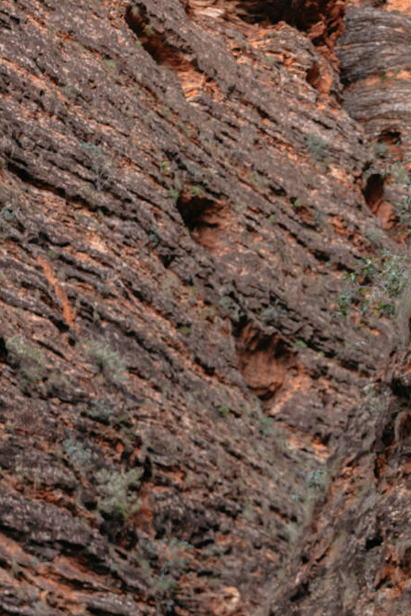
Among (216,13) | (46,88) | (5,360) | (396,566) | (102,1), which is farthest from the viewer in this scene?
(216,13)

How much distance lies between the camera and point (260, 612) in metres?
12.0

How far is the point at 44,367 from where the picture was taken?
1207 centimetres

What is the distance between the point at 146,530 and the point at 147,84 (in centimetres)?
748

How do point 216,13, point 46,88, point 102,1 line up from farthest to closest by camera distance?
point 216,13, point 102,1, point 46,88

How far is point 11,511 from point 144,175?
21.5ft

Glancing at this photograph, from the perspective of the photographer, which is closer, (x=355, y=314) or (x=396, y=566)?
(x=396, y=566)

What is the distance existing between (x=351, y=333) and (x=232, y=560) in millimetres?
5627

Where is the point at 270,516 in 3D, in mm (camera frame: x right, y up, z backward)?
(725, -2335, -14244)

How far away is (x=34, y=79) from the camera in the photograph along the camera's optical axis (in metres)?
15.3

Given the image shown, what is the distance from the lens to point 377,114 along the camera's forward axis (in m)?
26.3

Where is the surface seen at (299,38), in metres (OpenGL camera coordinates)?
(1.77, 5.00, -24.10)

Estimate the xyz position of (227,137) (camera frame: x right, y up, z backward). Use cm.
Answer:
(34, 253, -1928)

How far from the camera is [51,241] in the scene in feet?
45.1

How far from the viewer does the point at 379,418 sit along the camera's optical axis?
34.8 feet

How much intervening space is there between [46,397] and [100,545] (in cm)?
148

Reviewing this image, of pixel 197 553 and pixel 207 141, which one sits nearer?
pixel 197 553

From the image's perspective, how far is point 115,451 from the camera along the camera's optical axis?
12.5m

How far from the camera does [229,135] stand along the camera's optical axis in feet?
63.6

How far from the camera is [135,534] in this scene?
12209 mm

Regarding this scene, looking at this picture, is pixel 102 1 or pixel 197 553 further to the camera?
pixel 102 1

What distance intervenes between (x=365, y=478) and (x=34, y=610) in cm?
284

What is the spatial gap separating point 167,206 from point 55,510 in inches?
240
